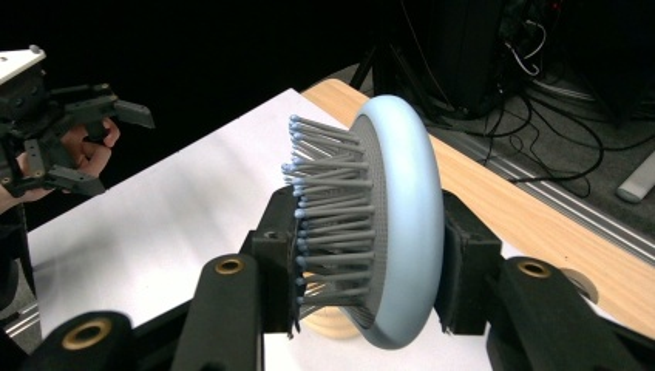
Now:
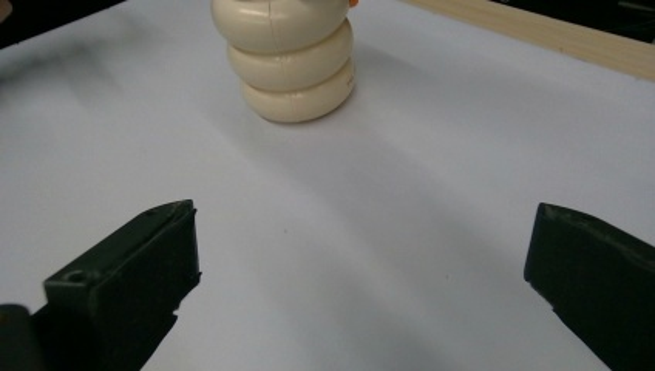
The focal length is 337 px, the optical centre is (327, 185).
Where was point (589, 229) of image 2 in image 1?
on the gripper
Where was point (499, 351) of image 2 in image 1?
out of view
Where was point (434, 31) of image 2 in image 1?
hidden
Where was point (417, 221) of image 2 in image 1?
out of view
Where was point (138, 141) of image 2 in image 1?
hidden
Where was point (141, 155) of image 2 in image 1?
hidden
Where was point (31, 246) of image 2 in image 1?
out of view
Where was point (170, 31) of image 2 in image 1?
[230, 192]
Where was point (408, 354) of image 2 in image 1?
out of view
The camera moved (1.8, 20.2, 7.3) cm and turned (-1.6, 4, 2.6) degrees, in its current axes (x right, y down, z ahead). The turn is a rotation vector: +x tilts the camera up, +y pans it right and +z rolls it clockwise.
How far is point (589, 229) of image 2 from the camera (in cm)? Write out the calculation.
Same point in image 1: it moves with the camera, so can't triangulate
Depth by eye ≈ 6.9 cm
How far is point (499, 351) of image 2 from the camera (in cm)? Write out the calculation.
Same point in image 1: out of view, so can't triangulate
Depth by eye ≈ 16.4 cm
